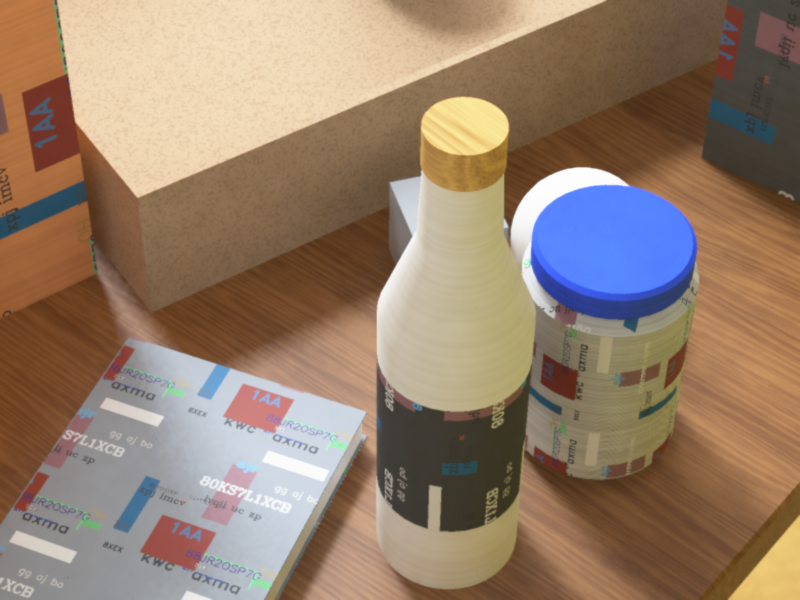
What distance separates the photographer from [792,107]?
93.4cm

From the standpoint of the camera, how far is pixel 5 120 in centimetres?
83.5

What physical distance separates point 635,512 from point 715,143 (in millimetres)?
232

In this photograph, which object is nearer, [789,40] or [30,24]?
[30,24]

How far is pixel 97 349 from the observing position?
89.7 centimetres

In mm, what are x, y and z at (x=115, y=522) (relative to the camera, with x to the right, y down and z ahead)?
(-119, 93, 807)

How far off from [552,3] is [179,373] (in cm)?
34.3

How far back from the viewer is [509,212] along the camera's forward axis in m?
0.963

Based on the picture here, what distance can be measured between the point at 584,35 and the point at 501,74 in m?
0.051

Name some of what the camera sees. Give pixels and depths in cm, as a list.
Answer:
- jar [608, 328]: 77.3 cm

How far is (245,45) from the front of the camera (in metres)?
1.047

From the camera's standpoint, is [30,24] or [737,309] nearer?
[30,24]

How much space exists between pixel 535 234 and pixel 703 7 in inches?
10.99

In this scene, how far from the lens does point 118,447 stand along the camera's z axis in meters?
0.835

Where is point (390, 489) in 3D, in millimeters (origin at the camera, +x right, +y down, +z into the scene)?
(-4, 76, 778)

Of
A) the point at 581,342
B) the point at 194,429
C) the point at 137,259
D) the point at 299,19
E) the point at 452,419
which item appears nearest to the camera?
the point at 452,419

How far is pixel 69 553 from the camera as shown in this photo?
796 millimetres

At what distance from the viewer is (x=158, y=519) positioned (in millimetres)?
808
